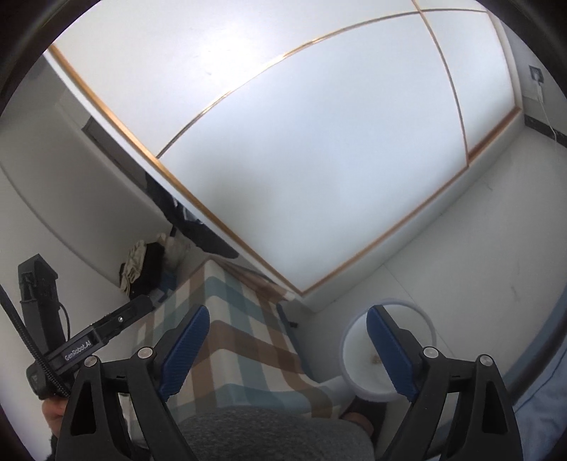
> Estimate how far from the lens the point at [232, 152] is. Answer in mm.
387
> What's the camera depth reading for the point at [443, 304], in mm?
511
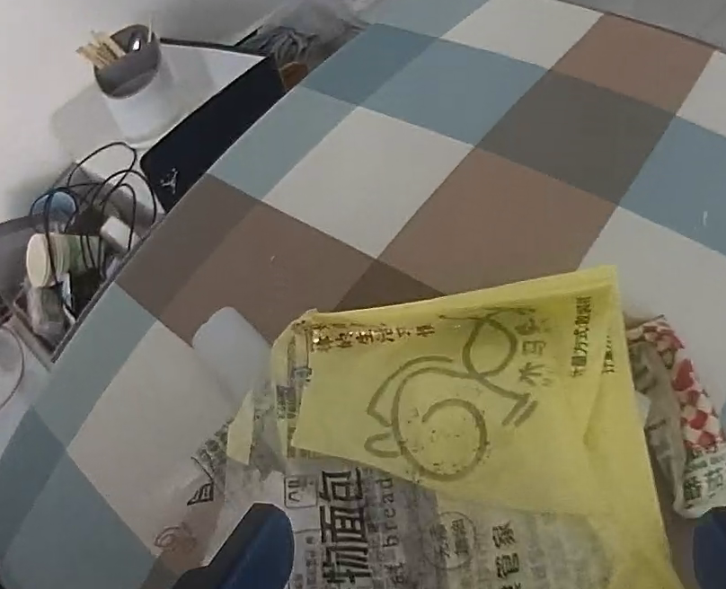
> Estimate how far from the lens the point at [511, 487] is. Answer in mm.
113
> What's the camera depth reading for the point at [287, 464], in mm?
136
